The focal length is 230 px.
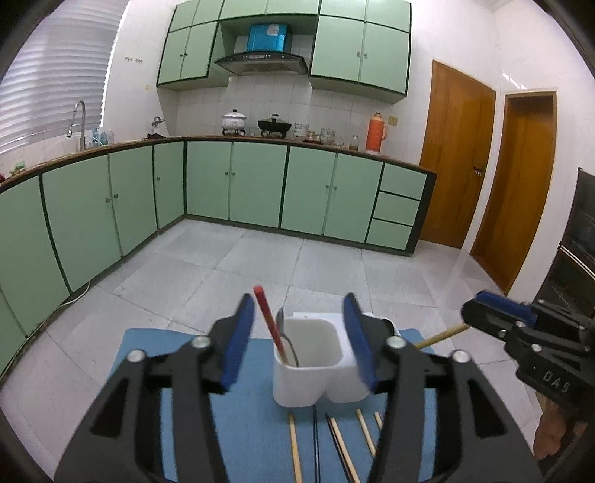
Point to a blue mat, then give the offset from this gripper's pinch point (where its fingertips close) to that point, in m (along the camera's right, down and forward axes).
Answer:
(257, 427), offset (-0.054, 0.204, 0.091)

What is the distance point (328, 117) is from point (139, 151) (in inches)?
67.40

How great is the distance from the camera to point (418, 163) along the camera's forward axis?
80.23 inches

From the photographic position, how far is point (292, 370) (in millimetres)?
197

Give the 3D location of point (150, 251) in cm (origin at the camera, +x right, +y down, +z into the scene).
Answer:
(-110.8, 5.4, 144.3)

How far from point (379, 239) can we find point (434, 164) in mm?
1114

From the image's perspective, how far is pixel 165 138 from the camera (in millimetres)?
1466

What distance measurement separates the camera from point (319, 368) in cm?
19.8

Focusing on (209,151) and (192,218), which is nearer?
(209,151)

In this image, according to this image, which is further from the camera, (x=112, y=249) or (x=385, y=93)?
(x=385, y=93)

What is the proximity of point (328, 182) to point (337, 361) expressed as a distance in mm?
1639

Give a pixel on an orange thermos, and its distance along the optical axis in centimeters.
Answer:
(375, 132), 155.3 centimeters

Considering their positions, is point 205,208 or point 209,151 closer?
point 209,151

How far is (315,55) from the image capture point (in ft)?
4.465

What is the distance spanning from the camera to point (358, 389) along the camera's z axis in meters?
0.246

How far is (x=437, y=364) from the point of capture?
6.3 cm

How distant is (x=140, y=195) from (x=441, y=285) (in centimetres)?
237.4

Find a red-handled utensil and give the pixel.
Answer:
(269, 322)

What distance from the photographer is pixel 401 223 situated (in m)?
1.782

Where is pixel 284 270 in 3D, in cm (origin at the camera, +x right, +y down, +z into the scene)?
(-9.5, 17.3, 150.6)
